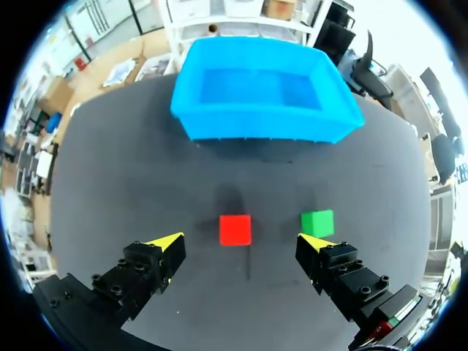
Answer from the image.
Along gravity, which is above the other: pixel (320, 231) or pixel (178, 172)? Pixel (320, 231).
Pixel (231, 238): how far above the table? 2.9 centimetres.
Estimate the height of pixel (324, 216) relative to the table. 2.9 centimetres.
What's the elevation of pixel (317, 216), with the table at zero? 2.9 centimetres.
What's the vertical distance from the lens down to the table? 18.3 centimetres.
